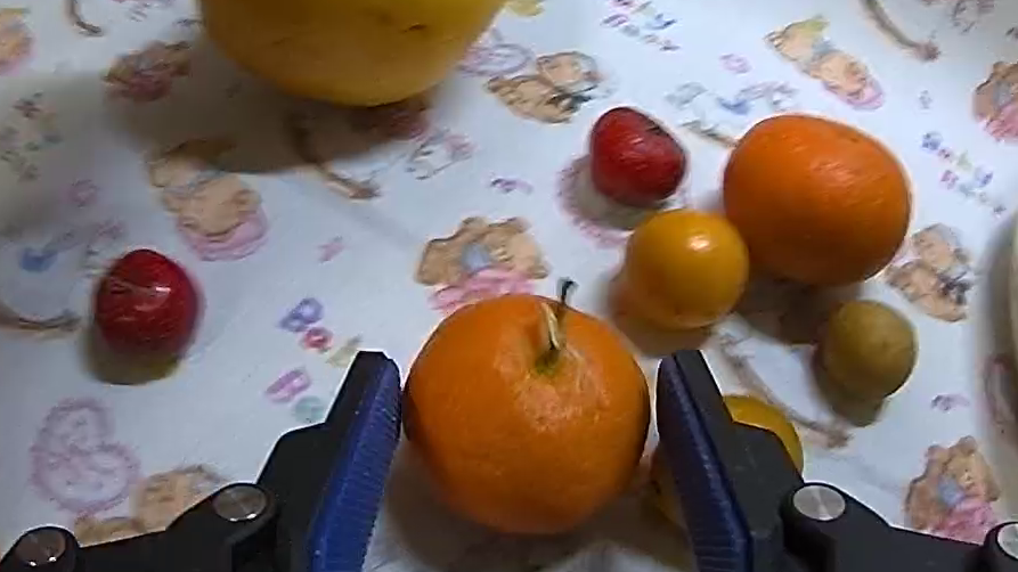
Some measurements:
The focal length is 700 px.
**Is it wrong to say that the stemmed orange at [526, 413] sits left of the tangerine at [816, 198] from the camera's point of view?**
no

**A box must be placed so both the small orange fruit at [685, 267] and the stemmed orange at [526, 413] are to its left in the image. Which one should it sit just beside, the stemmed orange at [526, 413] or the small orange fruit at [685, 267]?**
the small orange fruit

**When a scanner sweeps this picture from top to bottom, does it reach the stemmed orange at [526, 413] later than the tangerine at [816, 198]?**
yes

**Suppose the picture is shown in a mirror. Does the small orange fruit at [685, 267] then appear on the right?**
no

